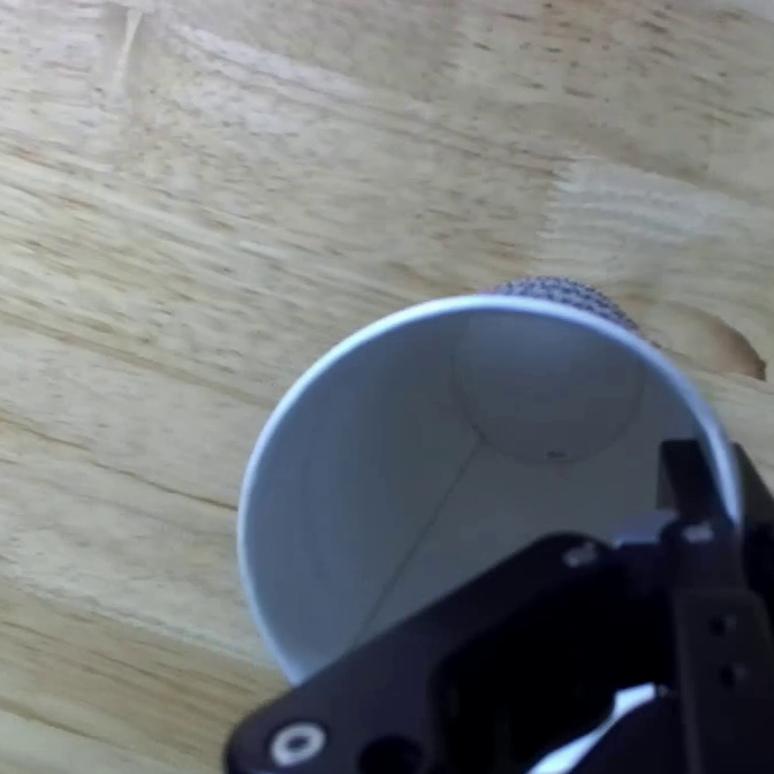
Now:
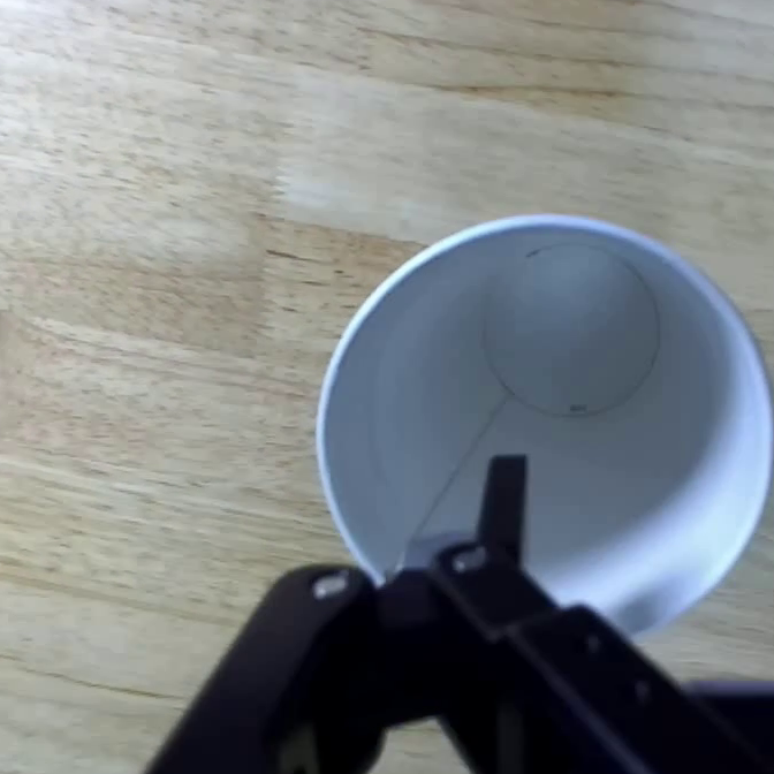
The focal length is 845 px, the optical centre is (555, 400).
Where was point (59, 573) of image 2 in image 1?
[155, 346]
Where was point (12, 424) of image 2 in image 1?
[132, 155]
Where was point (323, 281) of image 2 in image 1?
[527, 17]
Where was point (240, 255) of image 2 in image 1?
out of view
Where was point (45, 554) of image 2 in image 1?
[143, 320]
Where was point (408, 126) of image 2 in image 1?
out of view
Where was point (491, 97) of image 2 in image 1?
out of view
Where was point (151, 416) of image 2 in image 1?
[298, 162]
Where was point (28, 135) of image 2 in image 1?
out of view
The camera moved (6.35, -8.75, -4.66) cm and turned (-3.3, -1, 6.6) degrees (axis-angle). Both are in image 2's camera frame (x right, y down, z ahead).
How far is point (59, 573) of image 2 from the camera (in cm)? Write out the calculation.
In image 1: (155, 346)
Lens distortion: small
Corrected for the turn = (155, 346) rotated by (3.3, 1, -6.6) degrees = (165, 343)
Disparity in y = 343 - 573 = -230 px
Pixels from centre = 343 - 400 = -57 px
Depth = (focal length · move down - pixels from centre · move ahead) / disparity = (845 · (-8.75) - (-57) · (-4.66)) / (-230) = (-7393.75 - 265.62) / (-230) = -7659.37 / (-230) = 33.3 cm
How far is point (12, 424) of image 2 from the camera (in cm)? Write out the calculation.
In image 1: (132, 155)
Lens distortion: small
Corrected for the turn = (132, 155) rotated by (3.3, 1, -6.6) degrees = (115, 154)
Disparity in y = 154 - 424 = -270 px
Pixels from centre = 154 - 400 = -246 px
Depth = (focal length · move down - pixels from centre · move ahead) / disparity = (845 · (-8.75) - (-246) · (-4.66)) / (-270) = (-7393.75 - 1146.36) / (-270) = -8540.11 / (-270) = 31.6 cm
